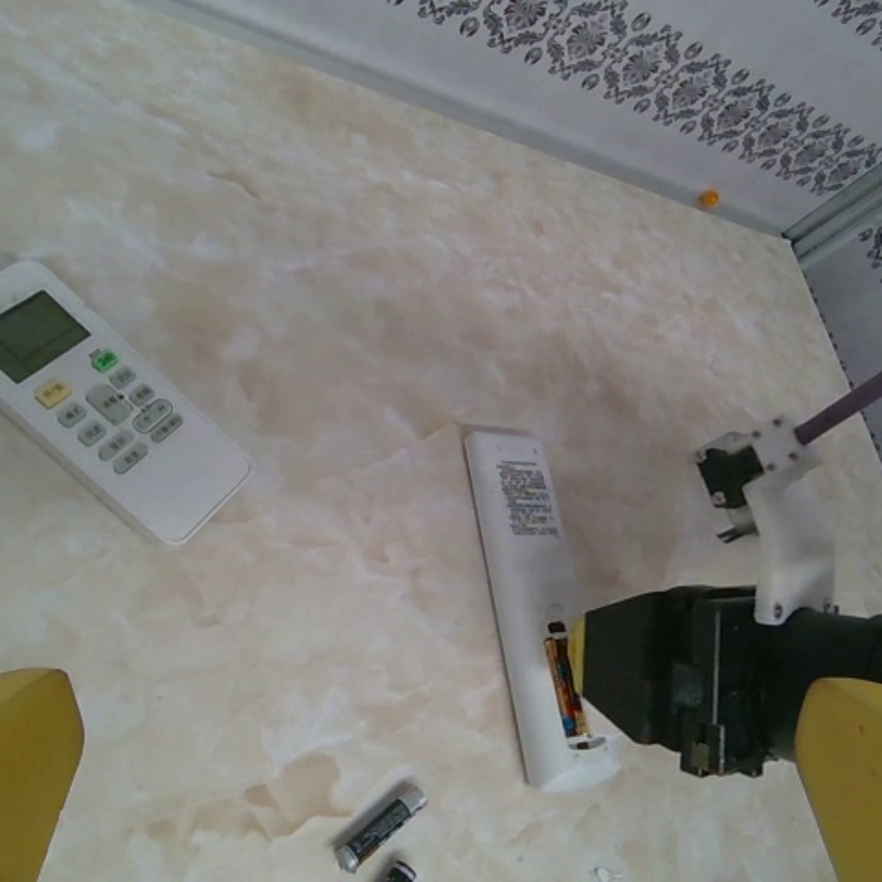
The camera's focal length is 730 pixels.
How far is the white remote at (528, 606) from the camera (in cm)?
39.0
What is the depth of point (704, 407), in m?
0.544
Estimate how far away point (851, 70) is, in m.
0.609
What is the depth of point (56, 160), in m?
0.343
